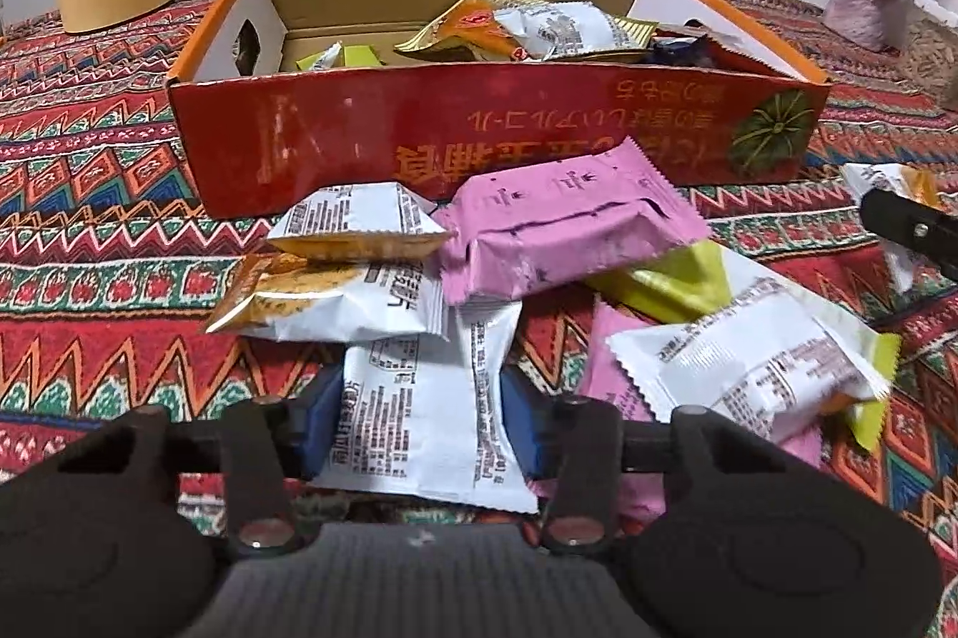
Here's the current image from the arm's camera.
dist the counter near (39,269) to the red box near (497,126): 219mm
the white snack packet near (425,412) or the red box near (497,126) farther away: the red box
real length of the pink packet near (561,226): 88mm
